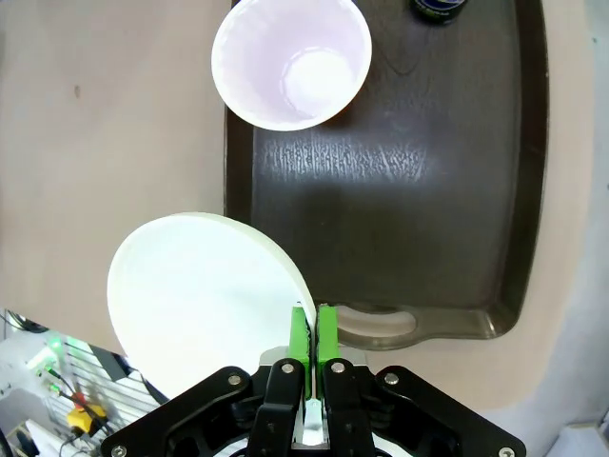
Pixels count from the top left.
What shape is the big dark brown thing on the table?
rectangular with rounded corners
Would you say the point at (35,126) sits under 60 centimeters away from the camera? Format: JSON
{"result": true}
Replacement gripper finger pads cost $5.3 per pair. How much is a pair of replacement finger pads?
A pair of replacement finger pads costs $5.3.
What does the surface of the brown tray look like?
dark wood-grain texture, a bit shiny
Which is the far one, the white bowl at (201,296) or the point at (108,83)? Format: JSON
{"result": "point at (108,83)"}
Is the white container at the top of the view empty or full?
empty
